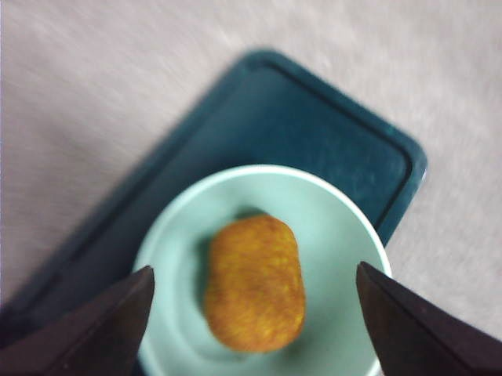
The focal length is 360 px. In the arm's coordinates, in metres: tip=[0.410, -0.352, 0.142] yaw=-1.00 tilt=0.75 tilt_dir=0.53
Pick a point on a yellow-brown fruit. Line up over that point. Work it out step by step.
Yellow-brown fruit: pixel (255, 284)
Spot straight below the gripper: (254, 293)
Error right in the picture ≈ 0.000 m
Error up in the picture ≈ 0.004 m
Picture right, in the arm's axes = (cos(yaw), sin(yaw)) = (cos(-1.00), sin(-1.00)) = (0.540, -0.841)
Picture up, in the arm's axes = (-sin(yaw), cos(yaw)) = (0.841, 0.540)
Move = error right · picture right + error up · picture up = 0.000 · (0.540, -0.841) + 0.004 · (0.841, 0.540) = (0.003, 0.002) m
Goal = tip + move = (0.410, -0.352) + (0.003, 0.002) = (0.413, -0.350) m
Length of the move = √(0.003² + 0.002²) = 0.004 m
Lined up to begin with (within 0.02 m)? 0.004 < 0.02, so yes
